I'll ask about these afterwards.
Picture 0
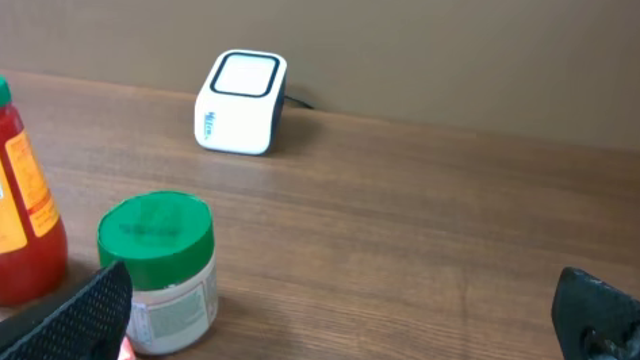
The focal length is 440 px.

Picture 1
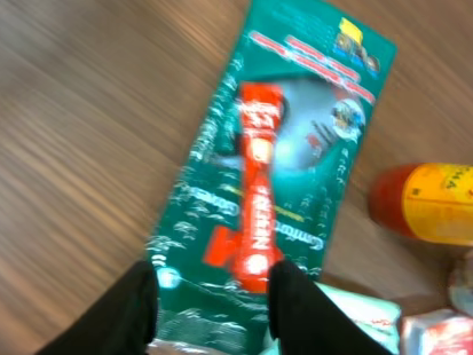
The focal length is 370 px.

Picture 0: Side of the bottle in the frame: left.
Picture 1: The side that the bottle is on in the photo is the right.
